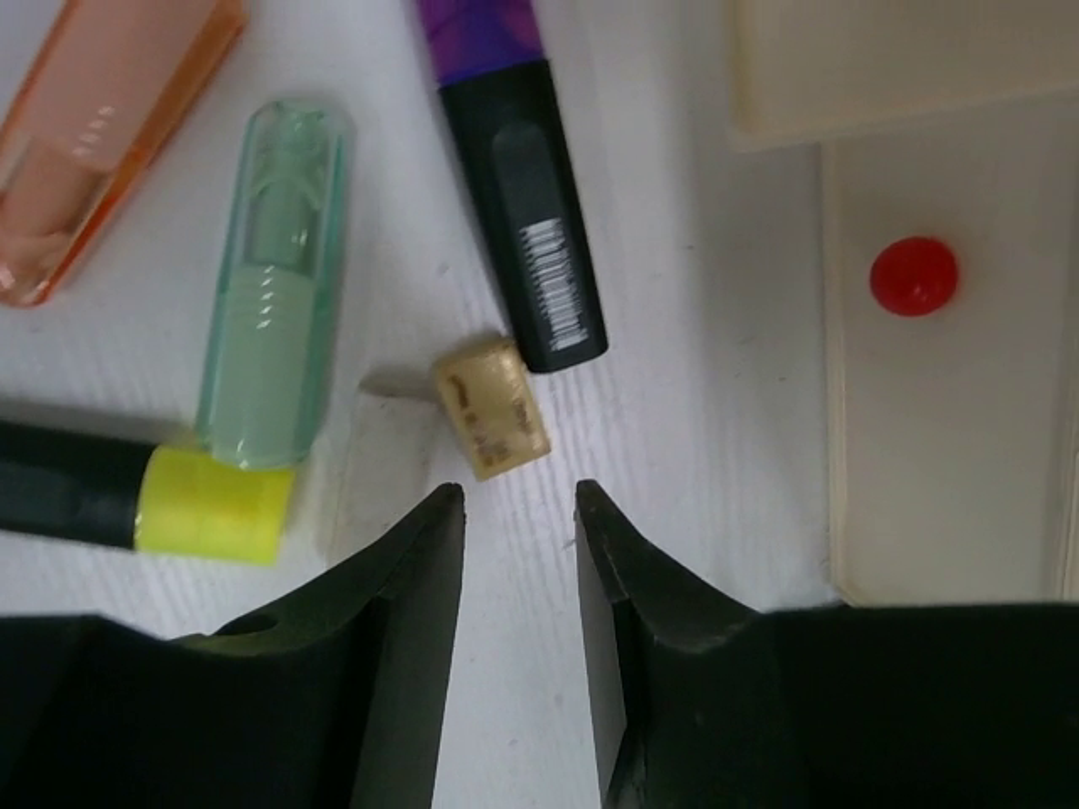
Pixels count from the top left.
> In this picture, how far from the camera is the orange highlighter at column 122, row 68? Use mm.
132 mm
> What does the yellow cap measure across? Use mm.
23 mm
